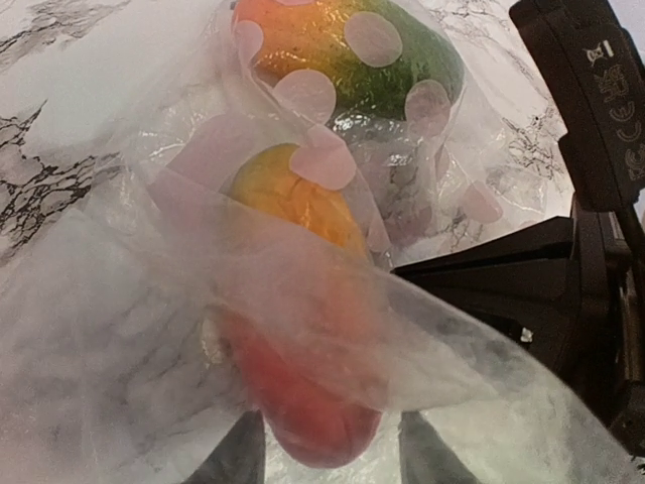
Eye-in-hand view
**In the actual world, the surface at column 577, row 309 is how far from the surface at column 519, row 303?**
2 cm

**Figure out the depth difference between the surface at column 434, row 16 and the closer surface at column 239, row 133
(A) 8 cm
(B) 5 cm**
(A)

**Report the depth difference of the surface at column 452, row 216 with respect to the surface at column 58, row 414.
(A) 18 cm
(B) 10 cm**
(B)

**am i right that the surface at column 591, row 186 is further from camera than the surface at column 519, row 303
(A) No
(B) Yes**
(A)

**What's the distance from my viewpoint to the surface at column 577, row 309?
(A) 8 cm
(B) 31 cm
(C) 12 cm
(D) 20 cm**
(A)

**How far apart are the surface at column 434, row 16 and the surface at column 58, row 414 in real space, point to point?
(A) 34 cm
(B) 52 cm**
(A)

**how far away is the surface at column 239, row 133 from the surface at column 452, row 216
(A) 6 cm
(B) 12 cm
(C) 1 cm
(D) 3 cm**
(B)

